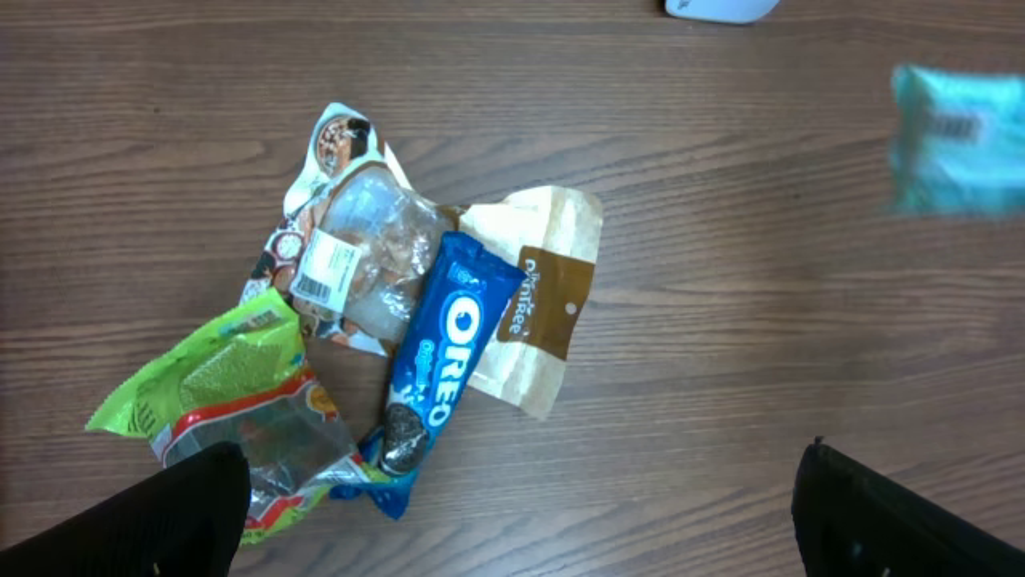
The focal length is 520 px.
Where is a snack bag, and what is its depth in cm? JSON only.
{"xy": [229, 390], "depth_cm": 30.9}
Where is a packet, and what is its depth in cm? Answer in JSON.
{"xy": [958, 145], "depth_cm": 45.9}
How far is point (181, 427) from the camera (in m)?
0.289
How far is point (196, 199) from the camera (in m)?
0.359
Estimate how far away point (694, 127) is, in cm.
42.0
